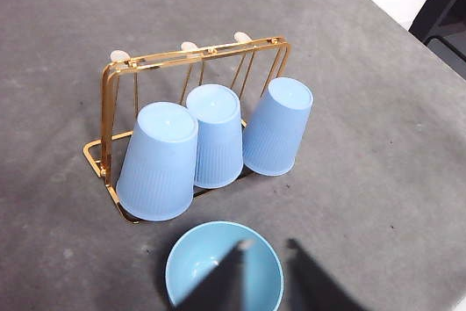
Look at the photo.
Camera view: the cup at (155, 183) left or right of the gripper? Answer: Left.
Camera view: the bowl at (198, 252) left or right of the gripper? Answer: Left.
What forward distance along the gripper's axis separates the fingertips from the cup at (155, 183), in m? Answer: Looks like 0.252 m.
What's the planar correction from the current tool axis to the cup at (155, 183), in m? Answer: You'd move 0.109 m left and 0.090 m down.
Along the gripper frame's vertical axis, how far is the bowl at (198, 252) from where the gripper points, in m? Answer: You'd move 0.180 m down.
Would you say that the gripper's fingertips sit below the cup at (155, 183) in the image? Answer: Yes.
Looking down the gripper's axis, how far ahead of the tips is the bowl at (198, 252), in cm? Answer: 26.7 cm or so.
